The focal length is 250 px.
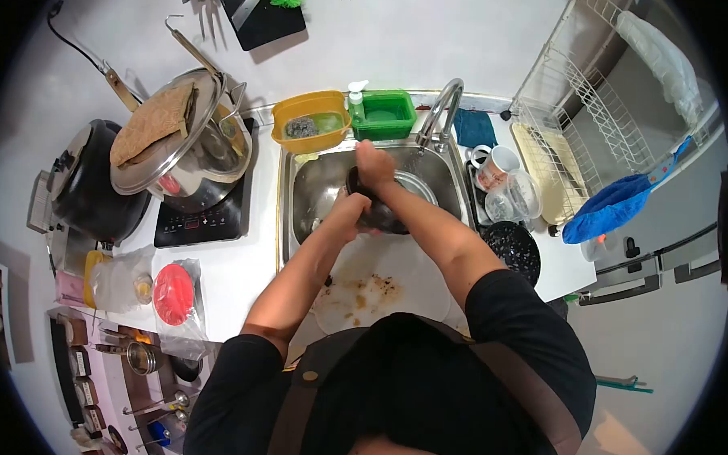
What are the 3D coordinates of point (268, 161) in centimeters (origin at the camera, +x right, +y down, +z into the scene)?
(-25.0, -17.2, 59.4)

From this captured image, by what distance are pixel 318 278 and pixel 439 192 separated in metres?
0.427

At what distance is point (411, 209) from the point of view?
1.327ft

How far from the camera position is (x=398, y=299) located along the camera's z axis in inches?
19.10

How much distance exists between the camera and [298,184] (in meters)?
0.617

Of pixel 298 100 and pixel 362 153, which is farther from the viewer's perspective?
pixel 298 100

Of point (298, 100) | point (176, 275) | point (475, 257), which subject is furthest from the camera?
point (298, 100)

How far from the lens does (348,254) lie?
512 millimetres

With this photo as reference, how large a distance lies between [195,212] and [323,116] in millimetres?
413

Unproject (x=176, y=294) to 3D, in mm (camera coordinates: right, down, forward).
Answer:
(-440, 158, 442)

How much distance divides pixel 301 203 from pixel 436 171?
379mm

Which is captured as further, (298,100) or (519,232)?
(298,100)

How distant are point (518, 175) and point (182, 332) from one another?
2.886 feet

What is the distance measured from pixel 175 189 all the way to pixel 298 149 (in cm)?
34.0

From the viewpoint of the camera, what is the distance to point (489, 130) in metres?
0.620

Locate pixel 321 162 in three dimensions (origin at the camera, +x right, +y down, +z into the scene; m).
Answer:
(-0.114, -0.177, 0.647)

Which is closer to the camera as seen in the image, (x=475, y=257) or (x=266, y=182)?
(x=475, y=257)

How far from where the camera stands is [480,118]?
2.035ft

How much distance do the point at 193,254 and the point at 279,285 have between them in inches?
13.39

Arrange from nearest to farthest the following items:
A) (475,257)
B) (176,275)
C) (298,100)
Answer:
(475,257) → (176,275) → (298,100)

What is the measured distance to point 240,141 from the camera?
510mm

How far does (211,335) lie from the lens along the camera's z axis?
1.481ft

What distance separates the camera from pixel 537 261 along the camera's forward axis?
0.455m
